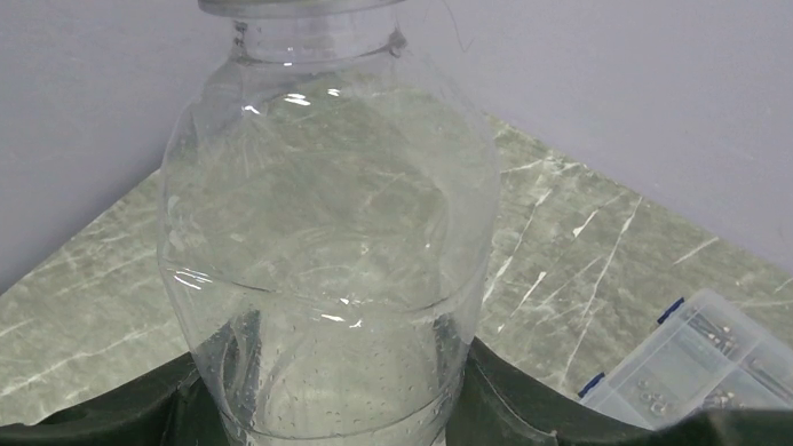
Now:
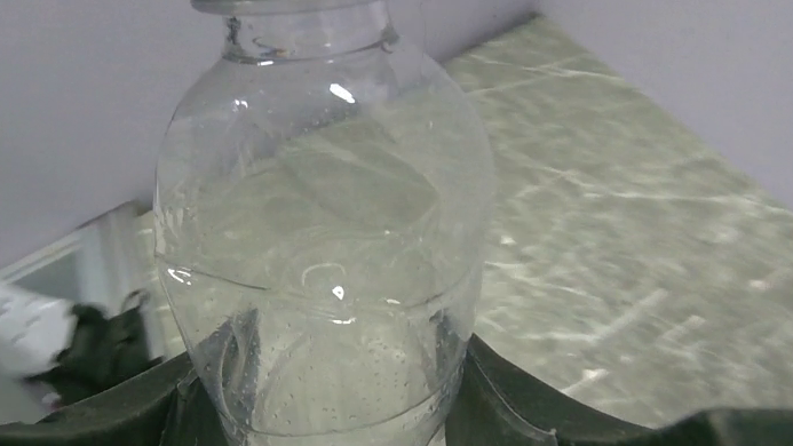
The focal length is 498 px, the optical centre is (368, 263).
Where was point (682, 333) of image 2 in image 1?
[536, 290]
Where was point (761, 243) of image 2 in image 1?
[569, 195]
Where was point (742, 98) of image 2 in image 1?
[520, 78]
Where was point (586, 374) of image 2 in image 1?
hidden
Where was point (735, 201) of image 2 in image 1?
[540, 165]
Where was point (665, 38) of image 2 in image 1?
[445, 36]
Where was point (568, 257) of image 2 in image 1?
[424, 252]
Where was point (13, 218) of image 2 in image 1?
out of view
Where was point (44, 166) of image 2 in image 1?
out of view
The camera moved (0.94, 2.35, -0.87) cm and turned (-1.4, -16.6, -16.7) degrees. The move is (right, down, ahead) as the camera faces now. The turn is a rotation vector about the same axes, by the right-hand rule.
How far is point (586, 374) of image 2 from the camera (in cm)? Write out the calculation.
In image 1: hidden, so can't triangulate
Depth ~ 49.4 cm
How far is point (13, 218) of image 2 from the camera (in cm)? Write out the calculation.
In image 1: out of view, so can't triangulate
Depth ~ 70.1 cm
